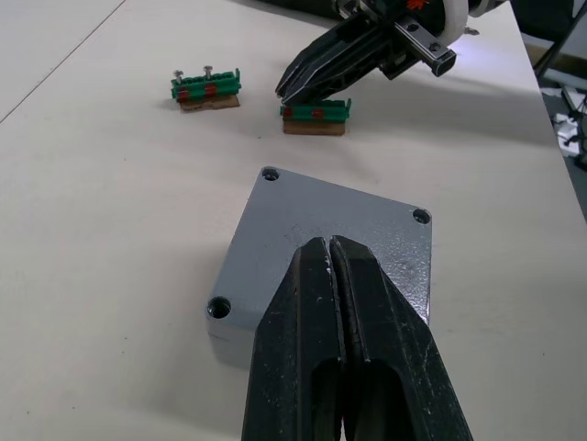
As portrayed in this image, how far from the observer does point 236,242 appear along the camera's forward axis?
130mm

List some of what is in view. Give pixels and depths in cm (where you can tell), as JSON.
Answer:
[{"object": "lid", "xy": [344, 234]}, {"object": "green screw holder", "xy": [316, 112], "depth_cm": 24.1}]

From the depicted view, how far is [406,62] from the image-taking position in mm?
231

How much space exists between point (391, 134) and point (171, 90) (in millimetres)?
155

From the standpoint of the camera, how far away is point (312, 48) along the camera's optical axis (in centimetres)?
22.9

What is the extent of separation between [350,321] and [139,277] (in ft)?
0.44

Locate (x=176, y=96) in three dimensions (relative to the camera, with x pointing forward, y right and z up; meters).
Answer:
(0.239, -0.078, 0.081)

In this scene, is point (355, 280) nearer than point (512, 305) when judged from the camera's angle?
Yes

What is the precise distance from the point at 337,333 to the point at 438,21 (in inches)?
8.47

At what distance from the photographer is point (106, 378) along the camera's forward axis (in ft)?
0.47

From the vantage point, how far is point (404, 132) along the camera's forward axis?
0.862 ft

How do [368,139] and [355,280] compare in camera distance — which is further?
[368,139]

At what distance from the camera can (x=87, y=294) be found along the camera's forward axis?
0.531 ft

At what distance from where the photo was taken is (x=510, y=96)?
319 millimetres

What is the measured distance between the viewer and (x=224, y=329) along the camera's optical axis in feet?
0.38

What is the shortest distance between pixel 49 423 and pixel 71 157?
0.14 m

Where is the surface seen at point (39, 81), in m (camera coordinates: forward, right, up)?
(0.244, -0.174, 0.094)
